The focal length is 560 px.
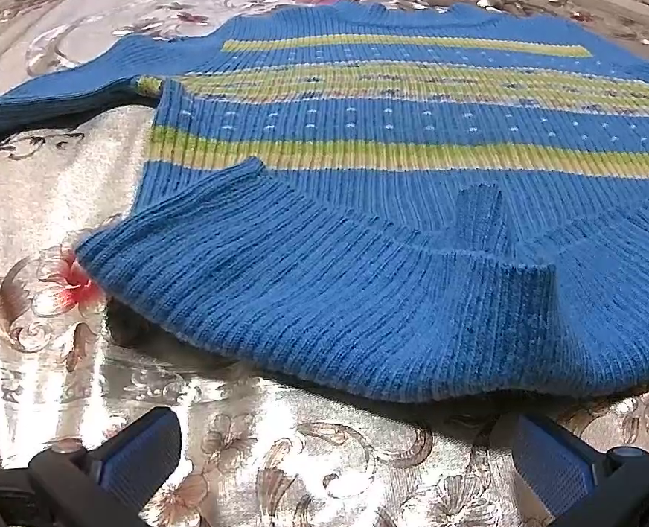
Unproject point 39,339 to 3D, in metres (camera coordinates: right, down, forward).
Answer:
(-0.117, 0.030, 0.205)

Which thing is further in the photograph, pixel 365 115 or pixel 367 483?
pixel 365 115

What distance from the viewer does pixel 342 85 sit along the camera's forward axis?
12.68 inches

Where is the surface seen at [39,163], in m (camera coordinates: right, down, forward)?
(-0.162, -0.058, 0.283)

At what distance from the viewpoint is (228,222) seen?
0.753ft

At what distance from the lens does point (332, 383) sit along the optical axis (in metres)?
0.18

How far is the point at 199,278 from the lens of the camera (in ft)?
0.66

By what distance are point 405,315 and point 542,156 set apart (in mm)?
135

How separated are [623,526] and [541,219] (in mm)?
189

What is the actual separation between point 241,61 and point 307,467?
11.29 inches

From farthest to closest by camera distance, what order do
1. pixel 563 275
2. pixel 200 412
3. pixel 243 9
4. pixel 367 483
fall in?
pixel 243 9, pixel 563 275, pixel 200 412, pixel 367 483

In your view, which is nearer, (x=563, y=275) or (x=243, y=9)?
(x=563, y=275)

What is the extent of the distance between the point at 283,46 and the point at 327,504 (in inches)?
12.91

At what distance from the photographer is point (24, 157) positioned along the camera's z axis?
0.947 ft

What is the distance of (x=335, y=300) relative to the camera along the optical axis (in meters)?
0.21

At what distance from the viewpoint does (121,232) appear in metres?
0.20

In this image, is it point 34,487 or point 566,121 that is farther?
point 566,121

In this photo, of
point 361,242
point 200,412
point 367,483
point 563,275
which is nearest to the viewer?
point 367,483

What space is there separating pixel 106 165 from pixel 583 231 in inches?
9.48

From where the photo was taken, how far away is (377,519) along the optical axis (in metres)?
0.15

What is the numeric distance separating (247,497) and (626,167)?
0.25m

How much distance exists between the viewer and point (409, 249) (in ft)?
0.74

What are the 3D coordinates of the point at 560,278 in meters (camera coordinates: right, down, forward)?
(0.093, 0.005, 0.206)
